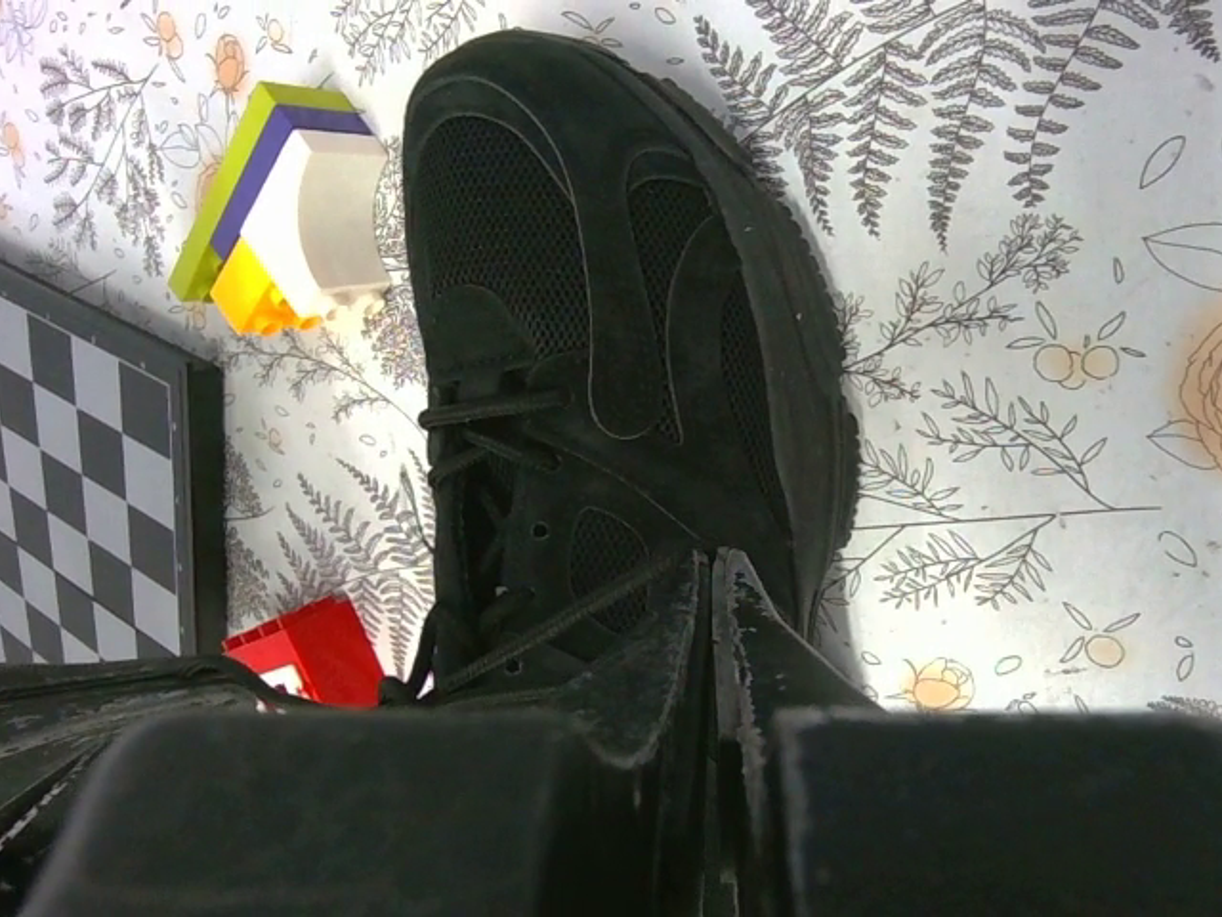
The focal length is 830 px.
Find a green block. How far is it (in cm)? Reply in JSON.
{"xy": [195, 268], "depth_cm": 29.7}
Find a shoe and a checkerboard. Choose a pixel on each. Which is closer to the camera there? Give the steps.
Shoe: pixel (640, 425), depth: about 19.0 cm
Checkerboard: pixel (60, 428), depth: about 39.5 cm
Compare the depths: 19.0 < 39.5
Closer to the camera: shoe
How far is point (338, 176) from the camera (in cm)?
27.3
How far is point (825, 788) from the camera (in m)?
0.032
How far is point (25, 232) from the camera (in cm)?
40.4
